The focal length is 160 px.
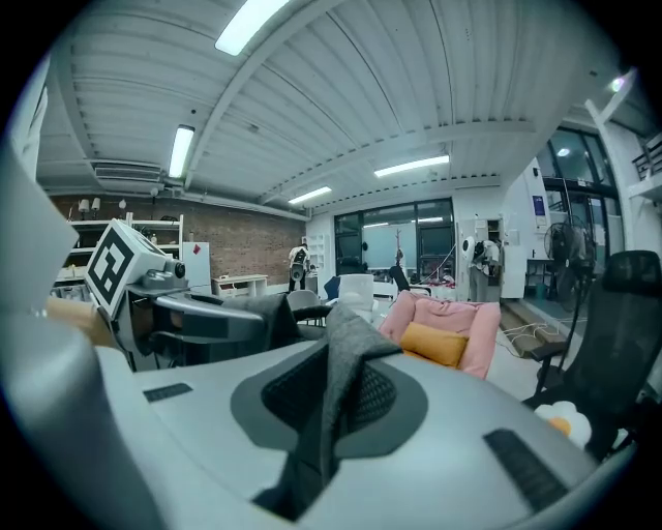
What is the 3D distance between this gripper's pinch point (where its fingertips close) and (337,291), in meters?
2.327

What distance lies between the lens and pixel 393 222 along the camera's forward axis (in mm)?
4258

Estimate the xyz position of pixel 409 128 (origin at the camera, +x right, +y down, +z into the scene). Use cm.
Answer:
(105.8, -193.1, 169.1)

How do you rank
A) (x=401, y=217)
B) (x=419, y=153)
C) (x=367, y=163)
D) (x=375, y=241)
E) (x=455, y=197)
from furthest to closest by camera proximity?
(x=375, y=241), (x=401, y=217), (x=455, y=197), (x=367, y=163), (x=419, y=153)

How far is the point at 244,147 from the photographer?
194.9 cm

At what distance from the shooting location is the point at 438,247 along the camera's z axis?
3619mm

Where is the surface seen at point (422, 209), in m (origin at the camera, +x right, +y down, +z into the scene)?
(2.368, -1.468, 3.781)

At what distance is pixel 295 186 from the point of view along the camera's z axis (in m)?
3.166

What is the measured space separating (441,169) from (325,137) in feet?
8.120

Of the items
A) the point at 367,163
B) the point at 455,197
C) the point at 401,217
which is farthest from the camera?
the point at 401,217

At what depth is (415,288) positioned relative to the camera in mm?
2342

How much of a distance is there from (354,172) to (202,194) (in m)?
3.393

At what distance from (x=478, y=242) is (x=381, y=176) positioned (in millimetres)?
2421

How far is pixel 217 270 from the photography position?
3.253 metres

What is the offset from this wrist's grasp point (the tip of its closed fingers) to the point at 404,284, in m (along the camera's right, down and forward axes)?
(1.039, 0.247, 2.073)

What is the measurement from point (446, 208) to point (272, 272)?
5.188 m

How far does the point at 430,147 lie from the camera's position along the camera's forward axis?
79.31 inches

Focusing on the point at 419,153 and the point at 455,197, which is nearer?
the point at 419,153

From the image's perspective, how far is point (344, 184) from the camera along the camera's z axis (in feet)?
11.964

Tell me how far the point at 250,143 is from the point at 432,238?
4434mm

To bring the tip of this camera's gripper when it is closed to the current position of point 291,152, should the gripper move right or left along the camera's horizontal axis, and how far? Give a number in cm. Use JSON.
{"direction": "left", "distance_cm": 74.3}

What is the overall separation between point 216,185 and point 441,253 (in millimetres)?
5739

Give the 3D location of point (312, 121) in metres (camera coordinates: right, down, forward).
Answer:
(-0.297, -1.908, 1.654)

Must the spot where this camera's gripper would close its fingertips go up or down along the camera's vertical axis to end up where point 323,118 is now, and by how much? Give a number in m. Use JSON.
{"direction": "up", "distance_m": 1.967}

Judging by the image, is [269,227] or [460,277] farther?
[269,227]

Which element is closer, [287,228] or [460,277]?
[460,277]

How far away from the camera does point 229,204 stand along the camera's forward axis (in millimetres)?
3241
